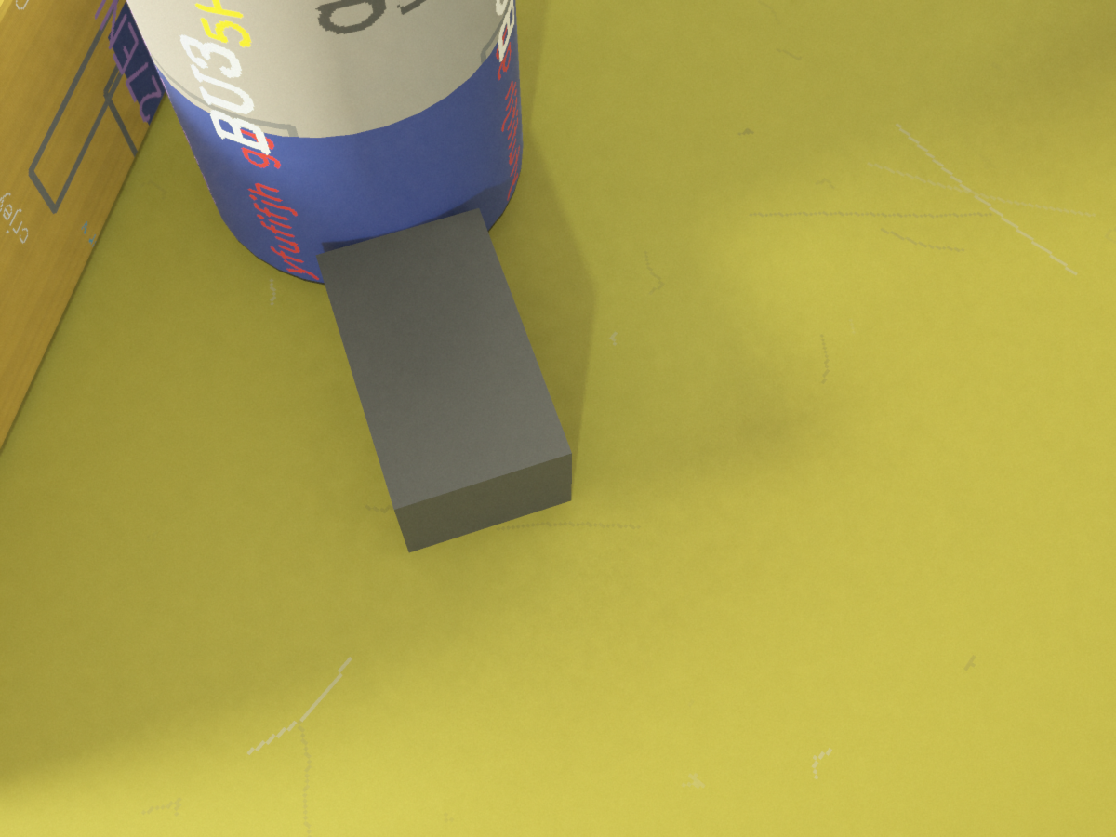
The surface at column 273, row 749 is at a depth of 22 centimetres.
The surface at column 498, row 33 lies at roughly 22 centimetres from the camera.
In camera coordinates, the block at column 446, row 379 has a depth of 23 centimetres.
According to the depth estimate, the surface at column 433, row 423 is 22 centimetres from the camera.
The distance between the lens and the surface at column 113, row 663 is 23 centimetres.
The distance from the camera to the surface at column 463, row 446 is 22 centimetres.
